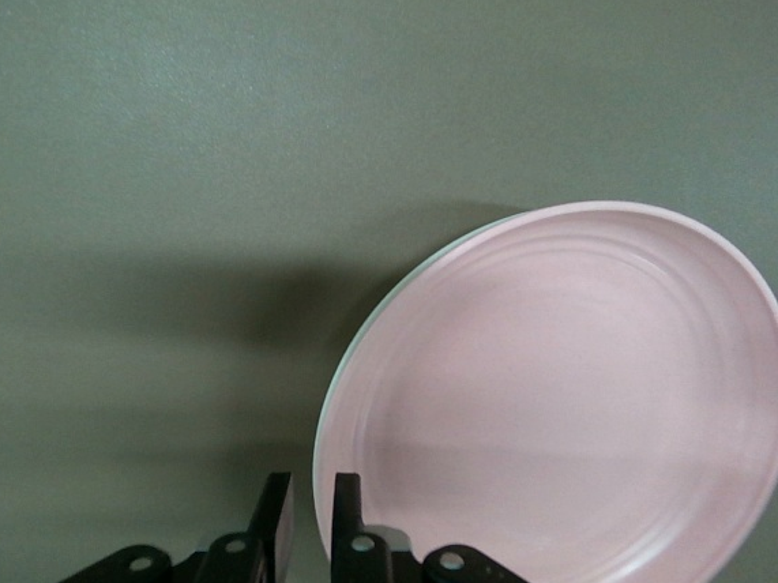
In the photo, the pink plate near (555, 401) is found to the right of the gripper.
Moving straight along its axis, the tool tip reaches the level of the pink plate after 2.7 inches.
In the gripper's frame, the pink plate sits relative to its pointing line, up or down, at 0.6 inches up.
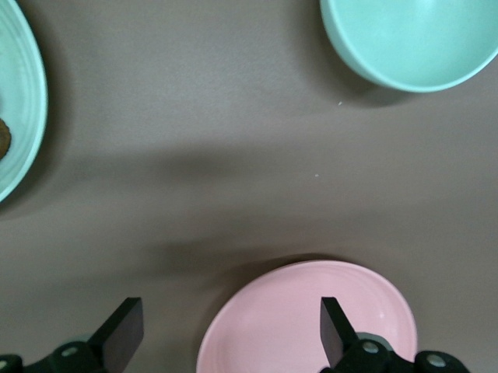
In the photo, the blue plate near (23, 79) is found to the left of the gripper.
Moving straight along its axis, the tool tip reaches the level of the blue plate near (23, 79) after 1.7 inches.
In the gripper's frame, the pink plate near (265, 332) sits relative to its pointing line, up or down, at 3.0 inches down.
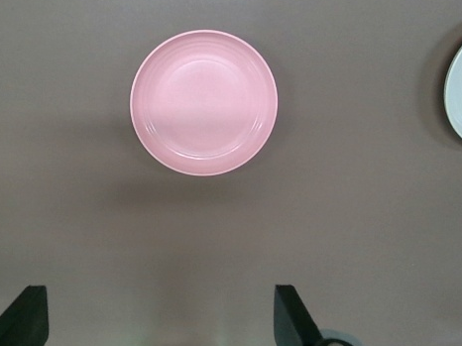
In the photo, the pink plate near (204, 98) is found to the right of the gripper.
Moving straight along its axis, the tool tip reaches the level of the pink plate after 15.1 inches.
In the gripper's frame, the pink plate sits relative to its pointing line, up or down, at 3.9 inches up.
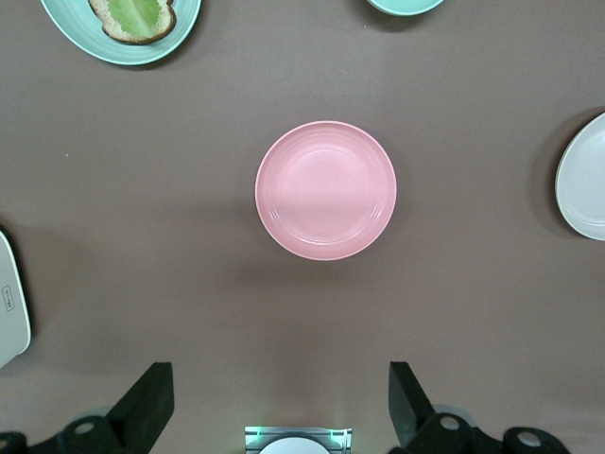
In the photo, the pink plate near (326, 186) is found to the right of the gripper.
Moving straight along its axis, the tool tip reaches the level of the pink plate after 15.0 inches.
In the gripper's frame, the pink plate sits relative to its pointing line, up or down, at 3.7 inches up.
